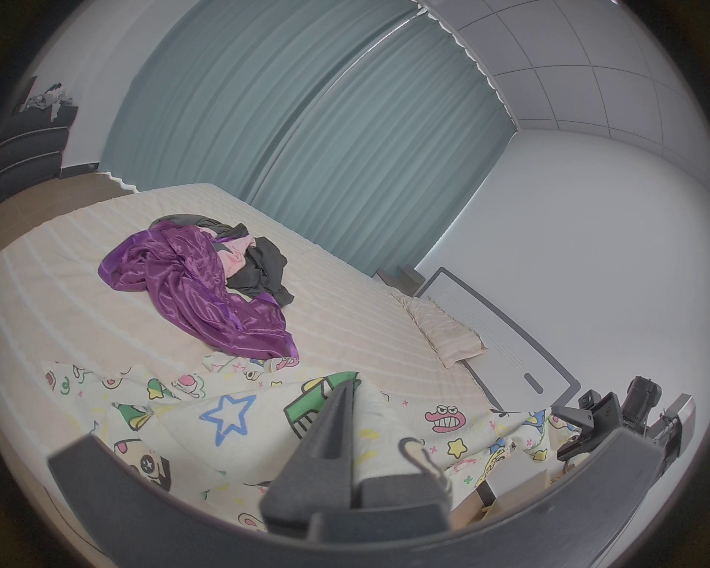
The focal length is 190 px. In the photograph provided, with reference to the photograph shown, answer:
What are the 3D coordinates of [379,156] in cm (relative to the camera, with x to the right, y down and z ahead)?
(21.2, -104.0, 138.4)

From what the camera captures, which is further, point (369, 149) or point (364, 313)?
point (369, 149)

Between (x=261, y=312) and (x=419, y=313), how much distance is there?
1.105 meters

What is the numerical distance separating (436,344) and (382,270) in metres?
1.080

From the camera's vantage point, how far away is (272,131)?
1.090 metres

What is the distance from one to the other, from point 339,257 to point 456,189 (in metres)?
1.393

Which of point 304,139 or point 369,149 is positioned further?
point 369,149

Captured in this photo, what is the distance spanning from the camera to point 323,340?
0.519m

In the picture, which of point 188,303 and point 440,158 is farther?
point 440,158

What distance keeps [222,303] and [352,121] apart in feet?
5.103

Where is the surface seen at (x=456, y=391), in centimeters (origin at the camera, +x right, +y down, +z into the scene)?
(47.4, 49.6, 74.5)

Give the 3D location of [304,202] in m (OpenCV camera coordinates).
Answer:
(-0.393, -0.655, 1.435)

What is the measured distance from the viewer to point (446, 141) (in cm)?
140.4

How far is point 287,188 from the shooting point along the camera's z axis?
1.343 metres

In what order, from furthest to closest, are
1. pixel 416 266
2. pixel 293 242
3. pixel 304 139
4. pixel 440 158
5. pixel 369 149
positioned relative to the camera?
1. pixel 416 266
2. pixel 440 158
3. pixel 369 149
4. pixel 304 139
5. pixel 293 242

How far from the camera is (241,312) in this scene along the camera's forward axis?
1.199 ft

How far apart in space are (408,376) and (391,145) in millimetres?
1644

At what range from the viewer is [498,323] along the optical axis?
1.092 m

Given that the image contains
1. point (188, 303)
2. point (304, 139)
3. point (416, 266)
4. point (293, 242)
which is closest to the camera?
point (188, 303)

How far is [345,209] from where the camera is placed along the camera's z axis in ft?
5.089

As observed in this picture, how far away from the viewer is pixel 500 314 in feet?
3.613

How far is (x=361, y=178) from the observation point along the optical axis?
1452 millimetres

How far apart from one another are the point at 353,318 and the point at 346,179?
46.76 inches
